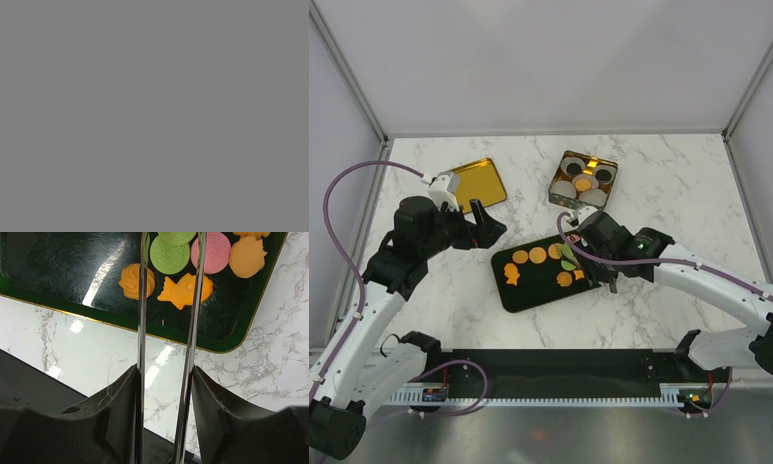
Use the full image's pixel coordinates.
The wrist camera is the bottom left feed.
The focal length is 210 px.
If we only count the gripper's forward direction, how far is the small fish at column 181, row 289 from the fingertips in mm? Reply in plain English.
Estimated 114 millimetres.
Compute the lateral displacement of the swirl at column 132, row 280 from the center of the fingertips. (in mm) Reply in plain English.
From here, 36 millimetres left.
Going 200 millimetres along the direction the fingers point: short of the swirl at column 132, row 280 still?
no
